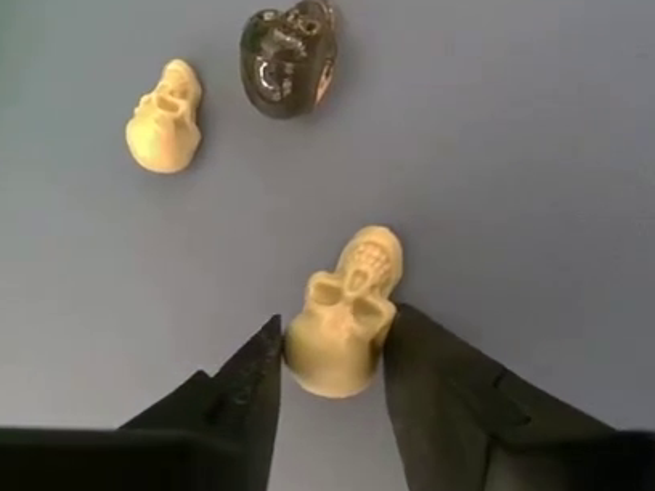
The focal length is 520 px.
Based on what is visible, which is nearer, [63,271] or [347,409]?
[347,409]

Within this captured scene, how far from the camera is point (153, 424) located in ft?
0.200

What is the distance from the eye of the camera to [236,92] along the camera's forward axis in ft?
0.373

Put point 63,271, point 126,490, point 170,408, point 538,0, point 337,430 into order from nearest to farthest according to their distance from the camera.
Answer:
1. point 126,490
2. point 170,408
3. point 538,0
4. point 337,430
5. point 63,271

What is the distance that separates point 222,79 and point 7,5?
72 mm

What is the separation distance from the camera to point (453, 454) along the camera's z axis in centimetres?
7.5

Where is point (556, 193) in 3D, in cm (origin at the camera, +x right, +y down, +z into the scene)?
(4.0, -0.9, 9.6)

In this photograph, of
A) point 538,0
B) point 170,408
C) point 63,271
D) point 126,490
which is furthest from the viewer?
point 63,271

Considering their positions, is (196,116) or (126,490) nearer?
(126,490)

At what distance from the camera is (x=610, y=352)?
0.313 ft

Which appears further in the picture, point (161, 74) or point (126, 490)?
point (161, 74)

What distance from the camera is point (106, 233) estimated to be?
0.426 ft

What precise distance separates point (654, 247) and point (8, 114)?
15.5 cm

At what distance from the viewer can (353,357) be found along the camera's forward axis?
0.094m

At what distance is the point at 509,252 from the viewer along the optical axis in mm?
99

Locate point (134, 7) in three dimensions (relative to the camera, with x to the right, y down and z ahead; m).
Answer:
(-0.046, -0.057, 0.120)

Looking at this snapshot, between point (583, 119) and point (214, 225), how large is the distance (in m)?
0.077

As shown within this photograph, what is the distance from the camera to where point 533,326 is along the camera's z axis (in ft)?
0.325

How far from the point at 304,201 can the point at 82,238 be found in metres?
0.064

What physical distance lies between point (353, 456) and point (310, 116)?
2.90 inches

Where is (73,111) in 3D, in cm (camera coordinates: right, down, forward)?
(-6.6, -3.5, 13.0)

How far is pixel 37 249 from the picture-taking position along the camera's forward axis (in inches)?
5.46

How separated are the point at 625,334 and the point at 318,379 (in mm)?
54
